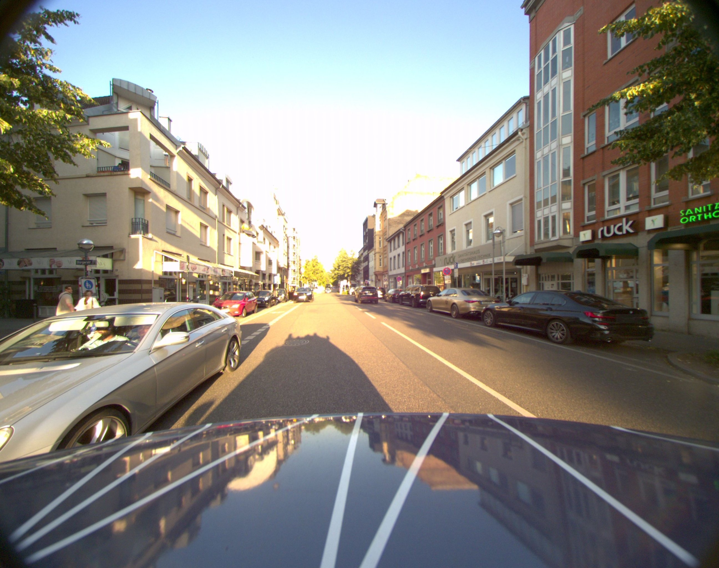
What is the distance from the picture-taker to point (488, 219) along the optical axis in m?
17.2

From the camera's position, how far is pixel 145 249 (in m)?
13.0

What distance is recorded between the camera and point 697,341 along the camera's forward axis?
23.7ft

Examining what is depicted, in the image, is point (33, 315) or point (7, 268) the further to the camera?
point (33, 315)

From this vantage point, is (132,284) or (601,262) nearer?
(601,262)

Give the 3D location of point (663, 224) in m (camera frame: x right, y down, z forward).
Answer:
(9.45, -1.93, 7.89)

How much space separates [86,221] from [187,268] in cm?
517

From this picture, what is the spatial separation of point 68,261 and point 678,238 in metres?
22.5

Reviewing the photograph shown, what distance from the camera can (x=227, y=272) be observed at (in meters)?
20.4

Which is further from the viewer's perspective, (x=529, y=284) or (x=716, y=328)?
(x=529, y=284)

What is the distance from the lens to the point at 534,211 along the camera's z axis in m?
12.9

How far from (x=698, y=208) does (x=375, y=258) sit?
143 feet

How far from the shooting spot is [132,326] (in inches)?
121

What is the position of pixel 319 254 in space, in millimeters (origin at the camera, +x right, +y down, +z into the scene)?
(-10855, -8487, 67101)

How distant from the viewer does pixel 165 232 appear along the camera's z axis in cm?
1475

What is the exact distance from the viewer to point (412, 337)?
792 centimetres

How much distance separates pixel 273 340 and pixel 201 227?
53.1 feet

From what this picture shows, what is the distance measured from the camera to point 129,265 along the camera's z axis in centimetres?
1272

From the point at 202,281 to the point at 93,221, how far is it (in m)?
8.47

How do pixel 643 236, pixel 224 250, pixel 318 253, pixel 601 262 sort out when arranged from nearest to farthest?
pixel 643 236
pixel 601 262
pixel 224 250
pixel 318 253

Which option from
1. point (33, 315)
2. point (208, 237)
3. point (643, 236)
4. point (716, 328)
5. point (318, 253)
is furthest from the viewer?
point (318, 253)

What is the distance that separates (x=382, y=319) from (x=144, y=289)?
1219cm

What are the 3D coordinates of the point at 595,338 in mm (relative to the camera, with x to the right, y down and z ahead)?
(5434, 1202, 5853)
